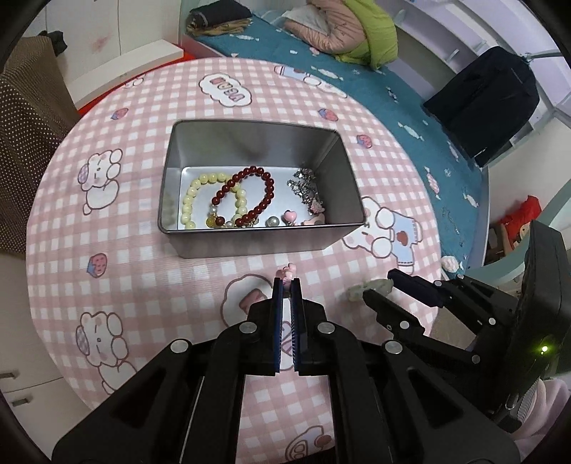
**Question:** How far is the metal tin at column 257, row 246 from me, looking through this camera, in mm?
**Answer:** The camera is 166 millimeters from the metal tin at column 257, row 246.

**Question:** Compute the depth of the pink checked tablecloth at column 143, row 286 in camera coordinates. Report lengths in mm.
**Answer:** I'd say 154 millimeters.

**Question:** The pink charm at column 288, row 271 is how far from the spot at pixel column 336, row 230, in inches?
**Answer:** I get 1.8 inches.

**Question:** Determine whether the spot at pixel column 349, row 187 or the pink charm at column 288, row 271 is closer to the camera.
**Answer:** Going with the pink charm at column 288, row 271.

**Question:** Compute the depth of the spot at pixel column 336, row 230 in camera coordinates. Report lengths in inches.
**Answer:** Somewhere near 6.1 inches.

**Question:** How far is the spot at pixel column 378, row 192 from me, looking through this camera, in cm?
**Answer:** I'd estimate 26.3 centimeters.

